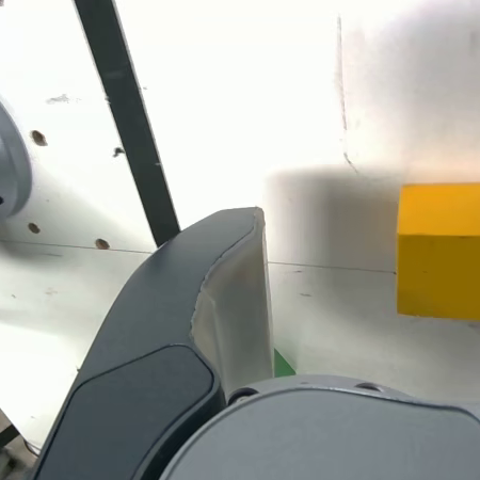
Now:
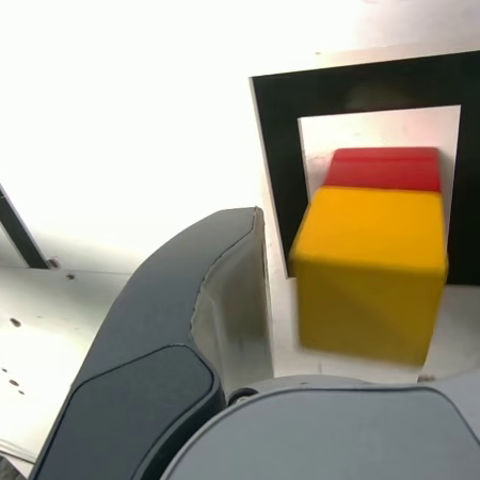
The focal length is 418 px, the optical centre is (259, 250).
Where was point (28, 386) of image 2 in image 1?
hidden
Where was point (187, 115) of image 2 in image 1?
[470, 62]
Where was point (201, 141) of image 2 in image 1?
[475, 97]
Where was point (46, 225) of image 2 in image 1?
[204, 201]
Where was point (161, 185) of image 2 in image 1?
[392, 153]
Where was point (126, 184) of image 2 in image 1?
[341, 151]
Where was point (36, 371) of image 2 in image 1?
hidden
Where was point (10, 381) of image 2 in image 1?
hidden
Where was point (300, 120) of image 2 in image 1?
out of view
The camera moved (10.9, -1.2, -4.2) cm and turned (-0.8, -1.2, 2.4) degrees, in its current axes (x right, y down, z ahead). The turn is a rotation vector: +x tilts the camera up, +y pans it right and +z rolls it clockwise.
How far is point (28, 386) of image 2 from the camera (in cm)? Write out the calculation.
In image 1: hidden, so can't triangulate
Estimated depth ≈ 41.8 cm
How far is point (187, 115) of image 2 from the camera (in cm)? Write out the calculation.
In image 1: (470, 62)
Lens distortion: small
With the camera's turn undone = (470, 62) rotated by (0.8, 1.2, -2.4) degrees = (474, 44)
Parallax in x = 474 − 187 = 287 px
Pixels from centre = 474 − 259 = 215 px
Depth = (focal length × move right − pixels from centre × move ahead) / parallax = (418 × 10.9 − 215 × (-4.2)) / 287 = (4556.2 − (-903)) / 287 = 5459.2 / 287 = 19.0 cm
